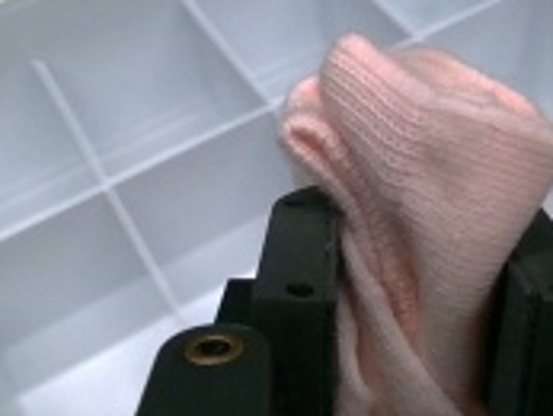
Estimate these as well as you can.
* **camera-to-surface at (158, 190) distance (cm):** 24.4
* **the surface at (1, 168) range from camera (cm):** 29.7
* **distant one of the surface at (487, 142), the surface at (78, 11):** surface at (78, 11)
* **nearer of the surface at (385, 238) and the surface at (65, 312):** surface at (385, 238)
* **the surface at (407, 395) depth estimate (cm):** 9.1
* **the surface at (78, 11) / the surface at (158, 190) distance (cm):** 8.0
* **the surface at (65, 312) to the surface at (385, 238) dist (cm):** 19.6
